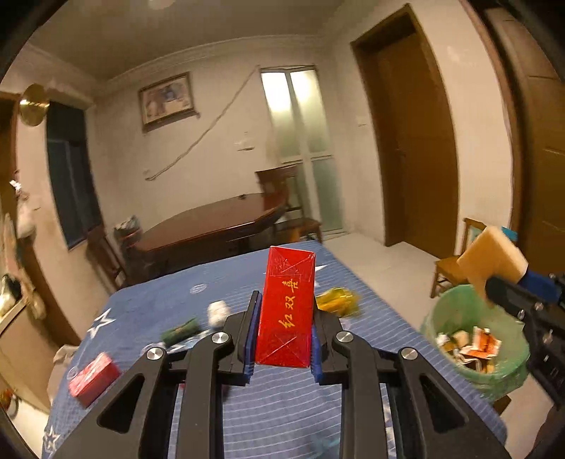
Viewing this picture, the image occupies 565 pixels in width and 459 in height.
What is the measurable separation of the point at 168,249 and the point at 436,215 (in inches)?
75.02

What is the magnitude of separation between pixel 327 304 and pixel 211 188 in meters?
1.914

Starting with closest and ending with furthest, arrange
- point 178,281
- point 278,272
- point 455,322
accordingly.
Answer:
point 278,272 < point 455,322 < point 178,281

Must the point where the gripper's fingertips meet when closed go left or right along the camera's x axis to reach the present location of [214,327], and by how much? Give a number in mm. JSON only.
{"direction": "left", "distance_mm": 133}

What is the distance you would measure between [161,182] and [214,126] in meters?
0.763

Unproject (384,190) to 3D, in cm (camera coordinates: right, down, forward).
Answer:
(93.1, -46.3, 178.1)

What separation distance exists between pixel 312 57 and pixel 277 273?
8.840ft

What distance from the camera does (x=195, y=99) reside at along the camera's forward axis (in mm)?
1679

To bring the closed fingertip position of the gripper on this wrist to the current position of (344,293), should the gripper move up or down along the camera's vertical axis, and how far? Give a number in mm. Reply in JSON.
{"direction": "down", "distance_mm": 60}

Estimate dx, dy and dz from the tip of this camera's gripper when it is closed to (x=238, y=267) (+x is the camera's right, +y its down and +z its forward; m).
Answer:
(-0.131, 0.043, 0.503)

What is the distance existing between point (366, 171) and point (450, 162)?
3.088ft

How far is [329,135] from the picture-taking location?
2.123 metres

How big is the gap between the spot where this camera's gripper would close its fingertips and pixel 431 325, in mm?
322

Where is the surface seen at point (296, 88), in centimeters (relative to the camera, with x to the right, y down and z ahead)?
(15.7, -166.4, 193.1)

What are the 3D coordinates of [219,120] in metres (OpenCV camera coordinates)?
(-0.615, -1.176, 1.821)

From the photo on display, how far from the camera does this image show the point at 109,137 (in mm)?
1551

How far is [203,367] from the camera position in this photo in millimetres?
61

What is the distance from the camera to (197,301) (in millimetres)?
499

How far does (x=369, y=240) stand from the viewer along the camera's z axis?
86.48 inches

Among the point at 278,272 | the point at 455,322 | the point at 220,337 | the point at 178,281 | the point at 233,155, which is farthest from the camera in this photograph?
the point at 233,155

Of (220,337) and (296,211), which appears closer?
(220,337)

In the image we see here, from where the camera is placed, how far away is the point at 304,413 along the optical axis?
0.686ft

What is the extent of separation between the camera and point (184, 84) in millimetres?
1582

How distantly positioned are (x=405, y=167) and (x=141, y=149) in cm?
254.0

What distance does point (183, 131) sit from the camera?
69.52 inches

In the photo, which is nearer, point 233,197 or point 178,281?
point 178,281

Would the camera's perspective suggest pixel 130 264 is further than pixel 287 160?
No
